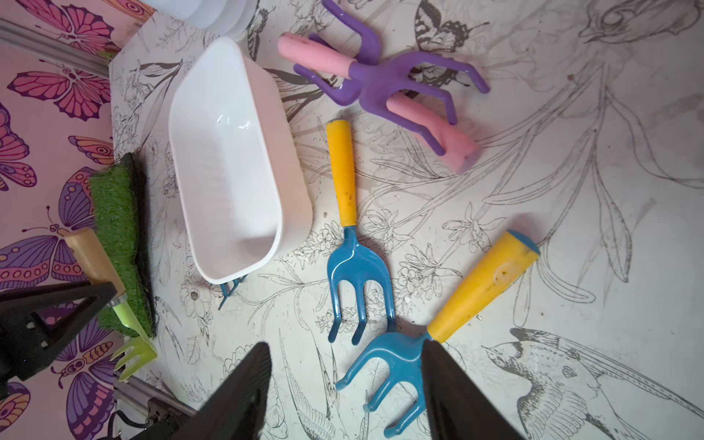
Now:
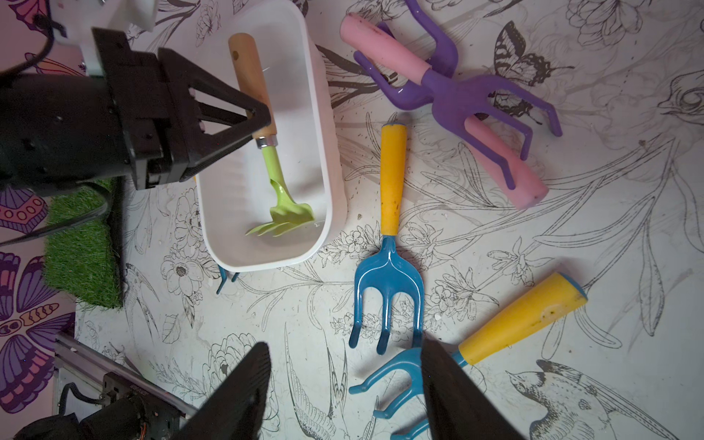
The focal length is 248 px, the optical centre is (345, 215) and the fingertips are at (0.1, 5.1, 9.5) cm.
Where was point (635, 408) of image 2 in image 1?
[626, 368]
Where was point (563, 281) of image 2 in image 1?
[509, 237]
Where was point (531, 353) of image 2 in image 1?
[503, 322]
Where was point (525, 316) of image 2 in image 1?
[480, 282]
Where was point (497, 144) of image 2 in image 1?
[422, 115]
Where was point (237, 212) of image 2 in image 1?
[225, 232]
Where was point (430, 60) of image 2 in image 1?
[359, 54]
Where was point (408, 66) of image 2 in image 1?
[335, 65]
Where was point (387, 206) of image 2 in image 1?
[341, 198]
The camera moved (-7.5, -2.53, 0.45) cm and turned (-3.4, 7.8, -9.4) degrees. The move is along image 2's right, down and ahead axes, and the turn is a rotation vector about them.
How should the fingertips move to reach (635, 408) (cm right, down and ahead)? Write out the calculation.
In image 1: (626, 368)
Lens distortion: small
Corrected for the turn = (626, 368) rotated by (3.4, -7.8, 9.4) degrees = (529, 366)
Shift in x = 529 - 635 = -106 px
Pixels from centre = 529 - 345 = 184 px
Depth = (focal length * move right - pixels from centre * move ahead) / shift = (248 * (-7.5) - 184 * 0.45) / (-106) = (-1860 - 82.8) / (-106) = -1942.8 / (-106) = 18.3 cm
Right of the camera: about 21.5 cm
Down from the camera: about 13.3 cm
From the fingertips = (right, down, depth) - fingertips = (21.5, 13.3, 18.3) - (0.1, 5.1, 9.5) = (21.4, 8.2, 8.8) cm
Between the fingers? no
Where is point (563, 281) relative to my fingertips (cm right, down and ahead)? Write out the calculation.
In image 1: (509, 237)
Lens distortion: small
Corrected for the turn = (509, 237) rotated by (3.4, -7.8, 9.4) degrees = (460, 243)
Shift in x = 460 - 563 = -103 px
Pixels from centre = 460 - 345 = 115 px
Depth = (focal length * move right - pixels from centre * move ahead) / shift = (248 * (-7.5) - 115 * 0.45) / (-103) = (-1860 - 51.75) / (-103) = -1911.75 / (-103) = 18.6 cm
Right of the camera: about 16.4 cm
Down from the camera: about 4.6 cm
From the fingertips = (right, down, depth) - fingertips = (16.4, 4.6, 18.6) - (0.1, 5.1, 9.5) = (16.3, -0.5, 9.1) cm
Between the fingers? no
